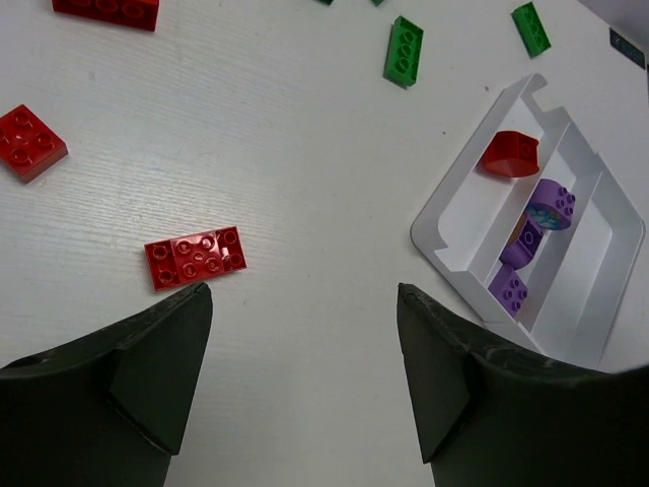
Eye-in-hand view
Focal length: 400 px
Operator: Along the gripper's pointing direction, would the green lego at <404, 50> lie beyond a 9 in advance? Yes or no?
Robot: Yes.
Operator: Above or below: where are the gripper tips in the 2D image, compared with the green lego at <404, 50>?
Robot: Below.
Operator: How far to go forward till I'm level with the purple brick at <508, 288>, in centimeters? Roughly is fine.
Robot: 14 cm.
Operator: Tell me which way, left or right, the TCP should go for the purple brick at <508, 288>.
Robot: Right.
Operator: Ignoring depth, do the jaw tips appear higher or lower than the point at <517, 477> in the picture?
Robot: Higher.
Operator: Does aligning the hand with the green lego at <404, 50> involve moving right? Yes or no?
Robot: Yes.
